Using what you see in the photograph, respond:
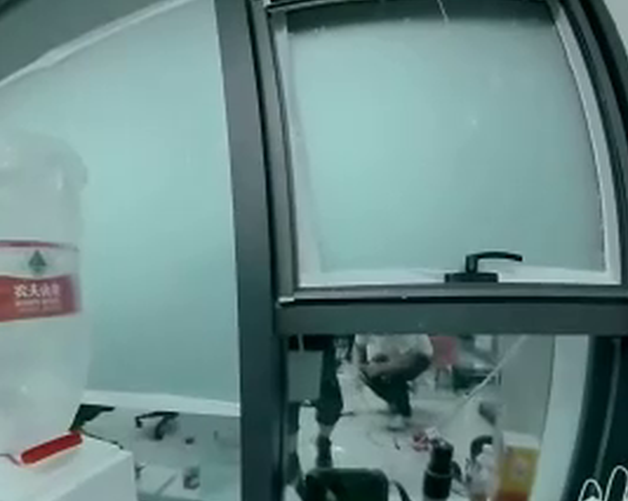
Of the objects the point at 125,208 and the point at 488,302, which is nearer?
the point at 488,302

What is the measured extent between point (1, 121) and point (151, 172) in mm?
761

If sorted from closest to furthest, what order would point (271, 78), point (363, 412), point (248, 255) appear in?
point (248, 255)
point (271, 78)
point (363, 412)

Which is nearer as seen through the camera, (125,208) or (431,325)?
(431,325)

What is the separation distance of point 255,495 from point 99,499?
1.474ft

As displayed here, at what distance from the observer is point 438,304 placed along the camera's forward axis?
2.600 ft

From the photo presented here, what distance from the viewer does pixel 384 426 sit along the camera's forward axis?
97.6 cm

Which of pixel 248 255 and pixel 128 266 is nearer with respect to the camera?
pixel 248 255

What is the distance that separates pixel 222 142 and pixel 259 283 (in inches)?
15.62

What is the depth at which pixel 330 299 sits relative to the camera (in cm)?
80.3

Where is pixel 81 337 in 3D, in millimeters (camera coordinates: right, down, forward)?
(-325, 115, 419)

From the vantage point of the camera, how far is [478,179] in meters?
0.879

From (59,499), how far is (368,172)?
886 mm

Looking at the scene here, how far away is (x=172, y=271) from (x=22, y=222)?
562 mm

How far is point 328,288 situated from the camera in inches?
32.30

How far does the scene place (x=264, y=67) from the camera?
34.30 inches

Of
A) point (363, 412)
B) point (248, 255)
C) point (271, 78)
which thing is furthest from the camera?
point (363, 412)

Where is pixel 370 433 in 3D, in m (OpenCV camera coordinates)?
(0.190, 0.508, 0.976)

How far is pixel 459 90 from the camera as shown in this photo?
2.980ft

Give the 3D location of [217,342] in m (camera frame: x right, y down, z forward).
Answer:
(-0.236, 0.230, 0.863)

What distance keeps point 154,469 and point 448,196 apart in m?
1.240

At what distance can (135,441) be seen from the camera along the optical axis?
102.1 centimetres

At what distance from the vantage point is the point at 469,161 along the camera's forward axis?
886mm
